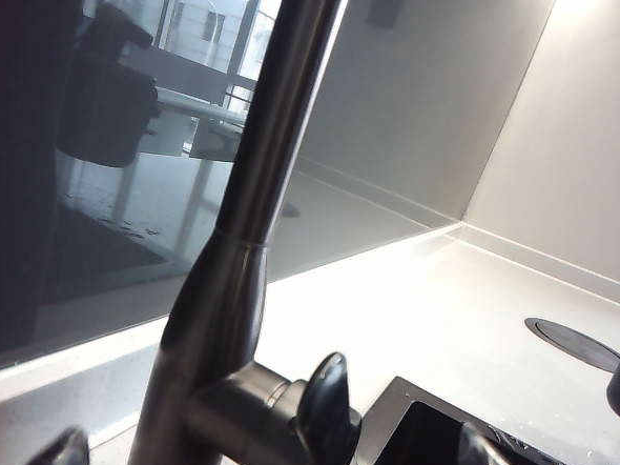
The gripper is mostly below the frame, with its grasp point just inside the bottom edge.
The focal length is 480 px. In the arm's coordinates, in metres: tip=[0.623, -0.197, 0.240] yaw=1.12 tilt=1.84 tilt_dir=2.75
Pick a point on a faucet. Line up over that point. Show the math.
Faucet: at (214, 404)
Going straight down, the gripper lands: below the picture
Offset right in the picture ≈ -0.021 m
Offset up in the picture ≈ 0.090 m
Picture right, in the arm's axes = (cos(yaw), sin(yaw)) = (cos(1.12), sin(1.12)) = (0.436, 0.900)
Picture up, in the arm's axes = (-sin(yaw), cos(yaw)) = (-0.900, 0.436)
Move = offset right * picture right + offset up * picture up = -0.021 * (0.436, 0.900) + 0.090 * (-0.900, 0.436) = (-0.090, 0.020) m
Target = tip + move = (0.623, -0.197) + (-0.090, 0.020) = (0.533, -0.177) m
Distance to move = sqrt((-0.090)^2 + 0.020^2) = 0.092 m
Lined up to begin with (within 0.02 m)? 0.092 >= 0.02, so no
